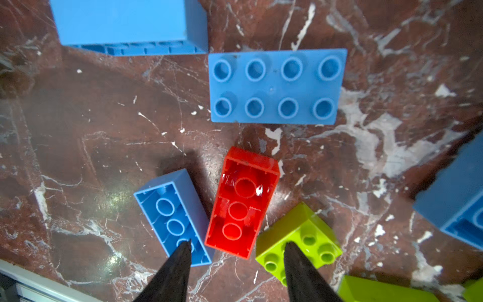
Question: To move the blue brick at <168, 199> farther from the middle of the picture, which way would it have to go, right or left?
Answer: left

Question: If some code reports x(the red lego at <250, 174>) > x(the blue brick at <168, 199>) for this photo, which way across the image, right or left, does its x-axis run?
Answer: right

